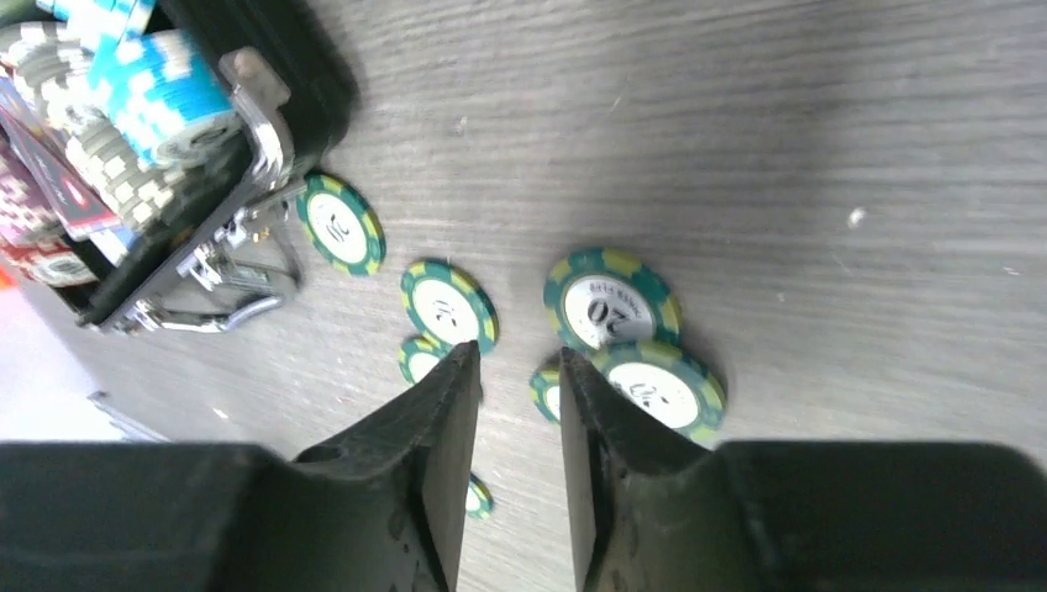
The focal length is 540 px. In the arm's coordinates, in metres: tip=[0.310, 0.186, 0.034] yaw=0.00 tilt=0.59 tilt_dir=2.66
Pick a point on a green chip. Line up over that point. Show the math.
Green chip: pixel (613, 305)
Where the gripper would land: (550, 320)
Gap right in the picture ≈ 0.020 m
Gap up in the picture ≈ 0.013 m
Picture right, in the arm's axes = (cos(yaw), sin(yaw)) = (cos(0.00), sin(0.00)) = (1.000, 0.000)
Picture up, in the arm's axes = (-sin(yaw), cos(yaw)) = (0.000, 1.000)
Move = gap right * picture right + gap up * picture up = 0.020 * (1.000, 0.000) + 0.013 * (0.000, 1.000) = (0.020, 0.013) m
Target = tip + move = (0.310, 0.186) + (0.020, 0.013) = (0.330, 0.199) m
Distance to move = sqrt(0.020^2 + 0.013^2) = 0.024 m
Lined up before moving (within 0.02 m)? 0.024 >= 0.02, so no
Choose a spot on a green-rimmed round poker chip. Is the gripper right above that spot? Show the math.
Green-rimmed round poker chip: pixel (547, 376)
Where the gripper would land: (550, 320)
Gap right in the picture ≈ 0.000 m
Gap up in the picture ≈ -0.025 m
Picture right, in the arm's axes = (cos(yaw), sin(yaw)) = (cos(0.00), sin(0.00)) = (1.000, 0.000)
Picture up, in the arm's axes = (-sin(yaw), cos(yaw)) = (0.000, 1.000)
Move = gap right * picture right + gap up * picture up = 0.000 * (1.000, 0.000) + (-0.025) * (0.000, 1.000) = (0.000, -0.025) m
Target = tip + move = (0.310, 0.186) + (0.000, -0.025) = (0.310, 0.161) m
Distance to move = sqrt(0.000^2 + (-0.025)^2) = 0.025 m
Lined up (within 0.02 m)? 0.025 >= 0.02, so no
